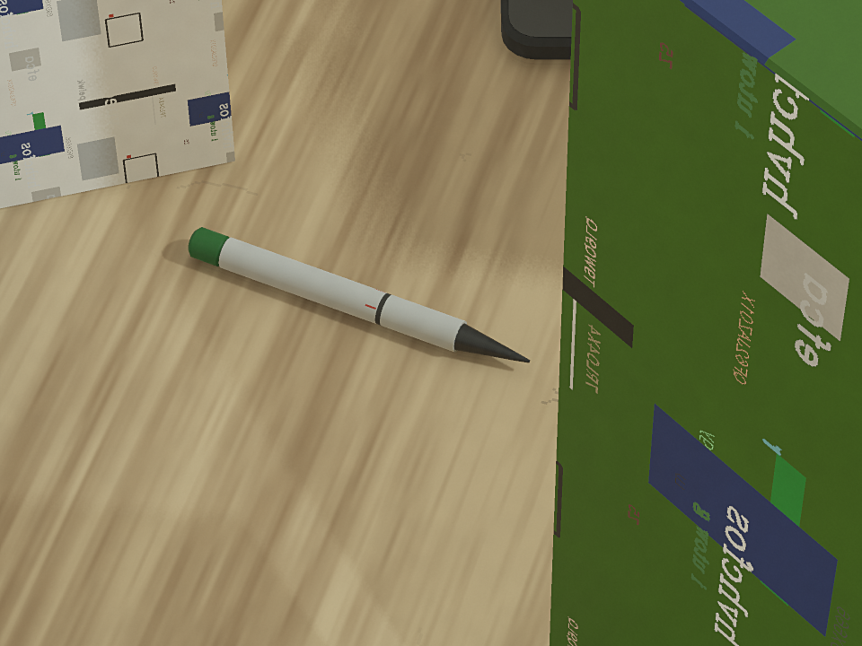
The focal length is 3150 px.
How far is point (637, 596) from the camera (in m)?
0.585
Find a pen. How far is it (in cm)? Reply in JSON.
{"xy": [344, 294], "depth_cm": 78.8}
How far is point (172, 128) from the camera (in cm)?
81.0
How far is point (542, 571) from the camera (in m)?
0.744
